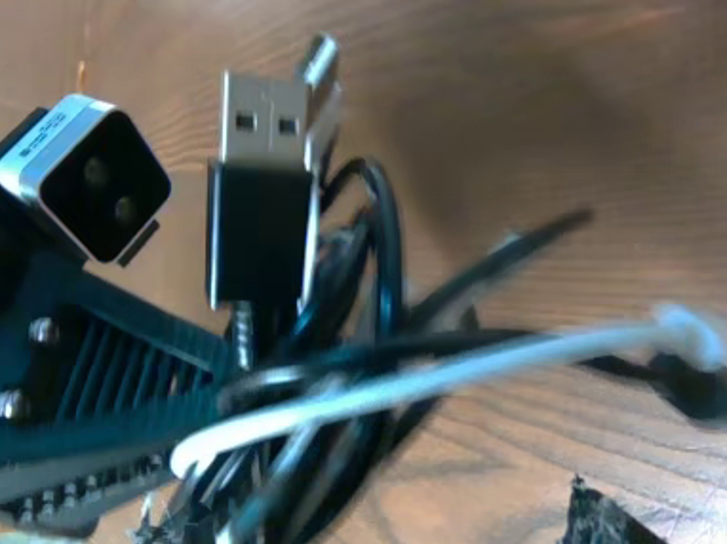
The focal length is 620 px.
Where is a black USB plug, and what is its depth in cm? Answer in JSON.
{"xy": [259, 174], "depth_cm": 13.0}
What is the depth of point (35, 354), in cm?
15.1
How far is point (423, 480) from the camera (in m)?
0.32
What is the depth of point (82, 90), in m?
0.88
